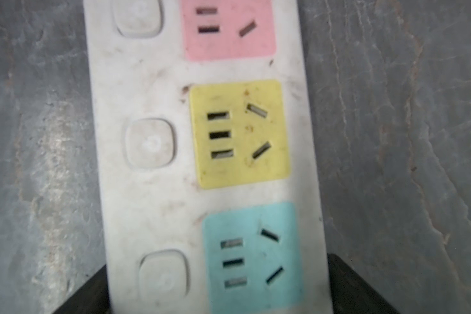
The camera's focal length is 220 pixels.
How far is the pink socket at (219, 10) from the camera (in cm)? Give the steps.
Actual span ~ 3.4 cm
Opposite edges: (181, 13), (272, 6)
Span in pixels = sqrt((272 - 181)**2 + (13 - 6)**2) = 91 px
Distance = focal length * actual span / span in pixels = 220 * 3.4 / 91 = 8.2 cm
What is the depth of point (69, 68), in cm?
9.9
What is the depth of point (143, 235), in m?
0.069
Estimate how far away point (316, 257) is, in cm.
7.7
